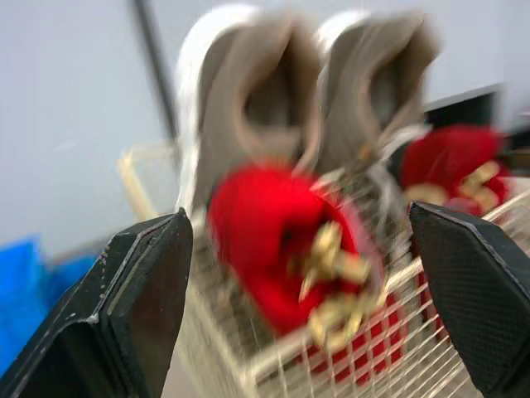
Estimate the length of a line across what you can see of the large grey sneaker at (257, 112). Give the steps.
True span ≈ 7.7 cm
Edge pixels: (200, 109), (319, 116)
Apparent span = √((319 − 200)² + (116 − 109)²) = 119 px
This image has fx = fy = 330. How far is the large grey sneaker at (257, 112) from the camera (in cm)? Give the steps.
Distance = focal length × true span ÷ apparent span = 330 × 7.7 ÷ 119 = 21.4 cm
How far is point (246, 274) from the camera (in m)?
0.137
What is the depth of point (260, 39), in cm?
17.3
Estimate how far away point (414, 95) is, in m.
0.263
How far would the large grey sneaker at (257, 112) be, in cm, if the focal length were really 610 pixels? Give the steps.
Distance = focal length × true span ÷ apparent span = 610 × 7.7 ÷ 119 = 39.5 cm
